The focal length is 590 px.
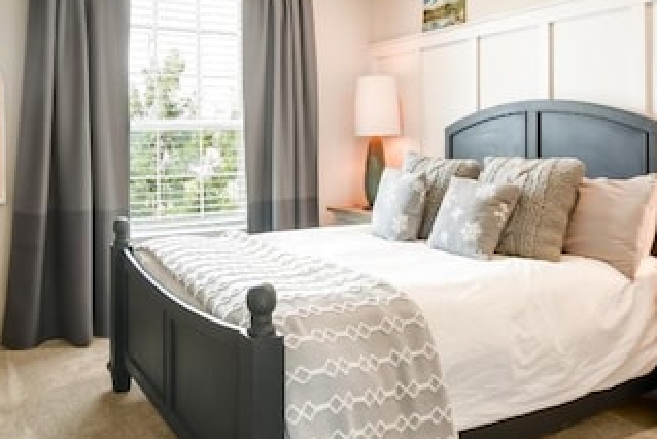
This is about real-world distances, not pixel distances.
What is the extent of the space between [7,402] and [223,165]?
2105mm

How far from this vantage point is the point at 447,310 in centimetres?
213

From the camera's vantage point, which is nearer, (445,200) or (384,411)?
(384,411)

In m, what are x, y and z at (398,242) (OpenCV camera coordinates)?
(0.35, 0.10, 3.14)

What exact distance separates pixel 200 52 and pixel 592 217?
2.74 meters

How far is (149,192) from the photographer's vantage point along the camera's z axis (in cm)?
401

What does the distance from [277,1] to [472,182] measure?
2.16 m

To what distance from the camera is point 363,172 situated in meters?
4.87

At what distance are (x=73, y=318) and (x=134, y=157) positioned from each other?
1.13 meters

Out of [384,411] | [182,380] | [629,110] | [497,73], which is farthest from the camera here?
[497,73]

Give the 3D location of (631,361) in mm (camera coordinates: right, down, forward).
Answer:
(1259, 578, 2686)

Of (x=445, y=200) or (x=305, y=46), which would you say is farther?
(x=305, y=46)

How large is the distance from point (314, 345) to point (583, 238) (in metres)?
1.65

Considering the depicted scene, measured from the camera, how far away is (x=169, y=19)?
3.91 metres

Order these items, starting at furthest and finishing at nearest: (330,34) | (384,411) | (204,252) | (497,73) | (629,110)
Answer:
(330,34) > (497,73) > (629,110) > (204,252) > (384,411)

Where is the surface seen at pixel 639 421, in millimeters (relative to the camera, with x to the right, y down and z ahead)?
(1373, 880, 2892)

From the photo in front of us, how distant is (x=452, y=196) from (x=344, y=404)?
143 centimetres

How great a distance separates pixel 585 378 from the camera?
2504 mm

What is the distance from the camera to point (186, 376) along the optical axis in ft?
7.20

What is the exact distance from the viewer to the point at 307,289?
209 cm

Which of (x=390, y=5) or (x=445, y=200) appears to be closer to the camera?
(x=445, y=200)

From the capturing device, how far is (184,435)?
2219 millimetres

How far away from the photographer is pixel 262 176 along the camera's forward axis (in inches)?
169
